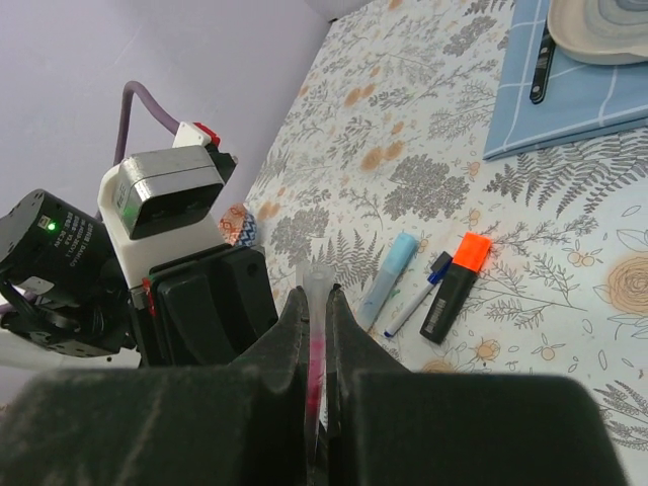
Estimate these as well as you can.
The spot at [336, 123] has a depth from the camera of 690 mm.
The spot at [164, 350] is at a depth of 203 mm.
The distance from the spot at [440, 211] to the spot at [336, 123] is 334 mm.
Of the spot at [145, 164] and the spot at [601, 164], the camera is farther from the spot at [601, 164].
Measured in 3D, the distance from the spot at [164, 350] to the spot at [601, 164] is 346 mm.
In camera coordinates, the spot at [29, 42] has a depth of 660 mm.
